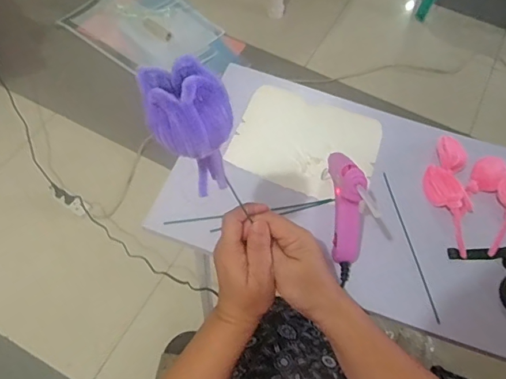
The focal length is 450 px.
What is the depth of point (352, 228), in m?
0.464
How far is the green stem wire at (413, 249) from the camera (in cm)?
52.3
